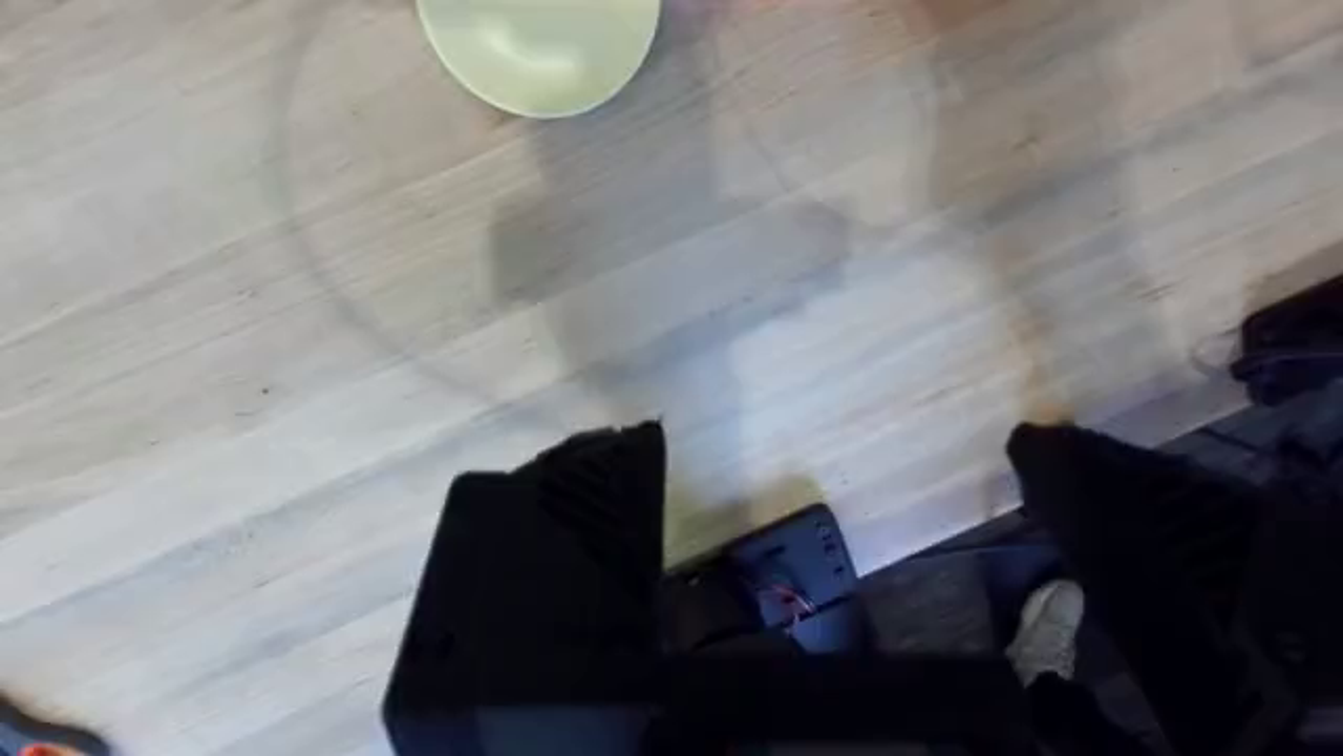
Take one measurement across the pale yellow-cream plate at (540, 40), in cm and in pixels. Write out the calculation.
Real size ~ 10.0 cm
Edges: (439, 59), (645, 59)
Size in the image = 645 - 439 = 206 px
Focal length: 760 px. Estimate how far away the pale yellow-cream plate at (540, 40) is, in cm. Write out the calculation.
Distance from the camera = focal length * real size / size in the image = 760 * 10.0 / 206 = 36.9 cm
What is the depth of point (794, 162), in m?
0.418
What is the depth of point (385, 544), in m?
0.465
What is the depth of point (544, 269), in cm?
41.9
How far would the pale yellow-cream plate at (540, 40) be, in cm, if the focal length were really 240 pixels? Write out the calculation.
Distance from the camera = focal length * real size / size in the image = 240 * 10.0 / 206 = 11.7 cm
